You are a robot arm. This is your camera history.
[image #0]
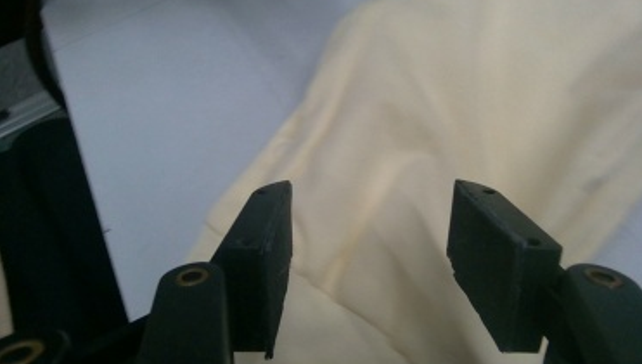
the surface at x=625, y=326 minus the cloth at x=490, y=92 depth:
-12.6 cm
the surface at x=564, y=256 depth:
15.3 cm
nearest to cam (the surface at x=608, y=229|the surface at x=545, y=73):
the surface at x=608, y=229
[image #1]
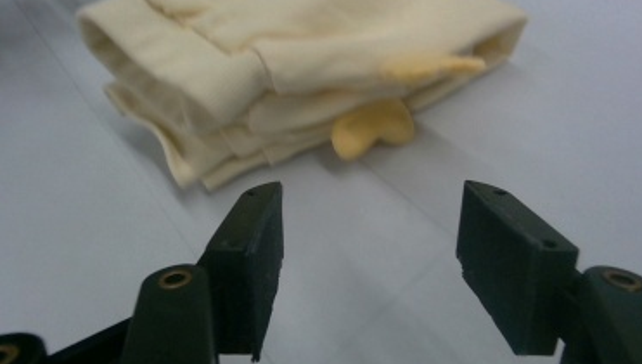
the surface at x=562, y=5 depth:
25.2 cm
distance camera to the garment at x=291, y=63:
15.3 cm
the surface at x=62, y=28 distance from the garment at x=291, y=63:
26.4 cm
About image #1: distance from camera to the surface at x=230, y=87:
15.1 cm
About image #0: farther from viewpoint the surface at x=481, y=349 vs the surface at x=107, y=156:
the surface at x=107, y=156
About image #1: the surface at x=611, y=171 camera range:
17.5 cm
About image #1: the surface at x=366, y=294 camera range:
15.8 cm
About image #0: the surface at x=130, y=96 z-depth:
23.1 cm
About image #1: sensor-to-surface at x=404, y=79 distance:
16.6 cm
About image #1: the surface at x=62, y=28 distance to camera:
31.2 cm
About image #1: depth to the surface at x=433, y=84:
21.1 cm
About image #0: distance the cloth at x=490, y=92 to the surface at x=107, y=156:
20.4 cm
